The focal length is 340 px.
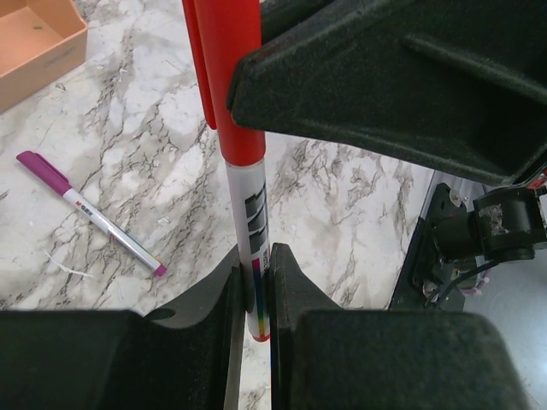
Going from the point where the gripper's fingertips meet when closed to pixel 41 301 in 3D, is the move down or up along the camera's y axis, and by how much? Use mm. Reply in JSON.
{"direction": "down", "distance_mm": 49}

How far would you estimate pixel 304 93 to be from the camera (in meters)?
0.066

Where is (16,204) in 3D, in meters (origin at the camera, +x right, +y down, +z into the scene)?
(-0.195, -0.004, 0.248)

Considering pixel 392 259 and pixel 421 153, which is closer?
pixel 421 153

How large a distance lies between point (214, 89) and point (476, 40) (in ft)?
0.190

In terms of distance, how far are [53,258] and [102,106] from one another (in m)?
0.139

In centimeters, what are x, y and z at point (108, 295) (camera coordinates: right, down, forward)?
(-13.3, 6.8, 26.3)

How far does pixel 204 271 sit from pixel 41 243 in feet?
0.425

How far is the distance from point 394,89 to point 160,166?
10.86 inches

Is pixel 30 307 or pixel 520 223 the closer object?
pixel 30 307

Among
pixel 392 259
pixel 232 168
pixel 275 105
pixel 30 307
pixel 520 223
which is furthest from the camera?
pixel 392 259

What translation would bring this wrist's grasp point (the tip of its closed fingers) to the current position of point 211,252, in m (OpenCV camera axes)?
(-0.054, 0.022, 0.168)

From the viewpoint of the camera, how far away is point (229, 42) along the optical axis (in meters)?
0.062

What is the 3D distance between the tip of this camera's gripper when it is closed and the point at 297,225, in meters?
0.231

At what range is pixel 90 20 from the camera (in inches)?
12.42

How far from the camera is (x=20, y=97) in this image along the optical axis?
0.263 meters

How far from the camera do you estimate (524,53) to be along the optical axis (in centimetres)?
7.8

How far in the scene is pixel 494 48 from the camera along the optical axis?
0.246 feet

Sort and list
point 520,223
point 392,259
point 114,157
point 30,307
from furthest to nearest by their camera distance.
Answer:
point 392,259 → point 520,223 → point 114,157 → point 30,307

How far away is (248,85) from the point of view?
61mm

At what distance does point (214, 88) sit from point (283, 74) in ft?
0.051

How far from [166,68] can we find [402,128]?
32.5cm

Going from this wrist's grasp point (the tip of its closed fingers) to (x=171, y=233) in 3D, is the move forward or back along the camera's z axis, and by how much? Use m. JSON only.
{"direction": "forward", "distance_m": 0.153}

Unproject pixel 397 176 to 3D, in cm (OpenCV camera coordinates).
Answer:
(18.0, -4.9, 49.6)

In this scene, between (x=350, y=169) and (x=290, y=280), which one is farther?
(x=350, y=169)

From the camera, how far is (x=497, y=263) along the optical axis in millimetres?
408

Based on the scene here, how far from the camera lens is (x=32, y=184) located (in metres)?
0.257
